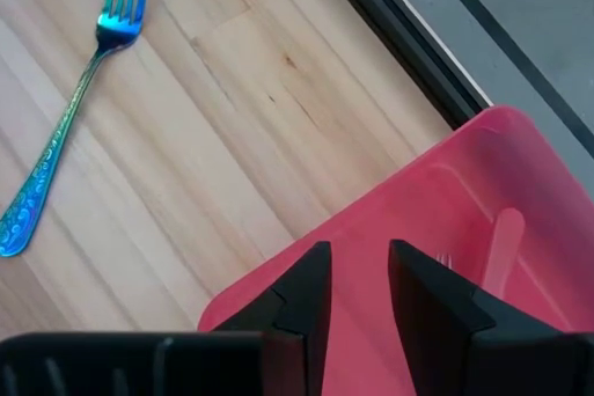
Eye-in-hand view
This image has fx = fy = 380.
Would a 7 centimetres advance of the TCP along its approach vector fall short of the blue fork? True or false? True.
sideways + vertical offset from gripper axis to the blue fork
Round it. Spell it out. Thirteen centimetres left, seven centimetres up.
